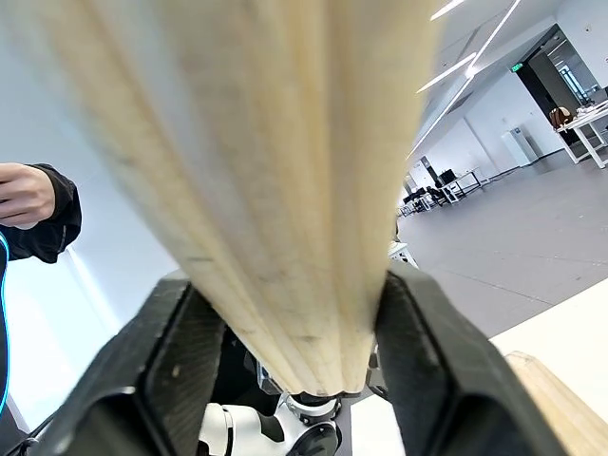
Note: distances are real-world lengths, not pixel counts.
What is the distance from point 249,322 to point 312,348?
0.023m

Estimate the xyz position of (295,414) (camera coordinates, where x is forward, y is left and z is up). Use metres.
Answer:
(0.379, 0.006, -0.220)

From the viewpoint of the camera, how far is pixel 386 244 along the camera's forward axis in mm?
62

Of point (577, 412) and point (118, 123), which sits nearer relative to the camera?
point (118, 123)

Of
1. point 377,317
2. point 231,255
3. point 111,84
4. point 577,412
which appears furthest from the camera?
point 577,412

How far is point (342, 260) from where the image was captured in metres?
0.062

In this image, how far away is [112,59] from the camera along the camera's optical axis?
0.118 feet

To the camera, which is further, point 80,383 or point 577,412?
point 577,412

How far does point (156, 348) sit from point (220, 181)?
0.117 ft

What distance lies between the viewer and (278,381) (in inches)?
5.08

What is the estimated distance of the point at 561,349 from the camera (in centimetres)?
47.3

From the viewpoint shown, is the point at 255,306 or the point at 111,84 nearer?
the point at 111,84

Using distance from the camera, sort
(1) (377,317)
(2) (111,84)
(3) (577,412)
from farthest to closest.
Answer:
(3) (577,412) > (1) (377,317) > (2) (111,84)

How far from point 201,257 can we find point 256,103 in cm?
3.4

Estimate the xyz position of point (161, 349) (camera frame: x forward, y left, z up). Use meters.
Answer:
(0.057, 0.027, -0.020)

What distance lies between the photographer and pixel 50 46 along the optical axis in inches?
1.33

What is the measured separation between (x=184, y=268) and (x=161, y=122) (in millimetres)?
33

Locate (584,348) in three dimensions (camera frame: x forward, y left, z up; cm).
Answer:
(44.9, -44.8, -15.9)

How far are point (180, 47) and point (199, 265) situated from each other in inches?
1.55

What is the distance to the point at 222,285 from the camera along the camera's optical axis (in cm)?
6.6

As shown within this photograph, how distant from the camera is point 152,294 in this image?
0.073 metres

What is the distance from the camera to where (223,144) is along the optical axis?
4.2cm

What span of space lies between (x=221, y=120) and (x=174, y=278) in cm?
4.7
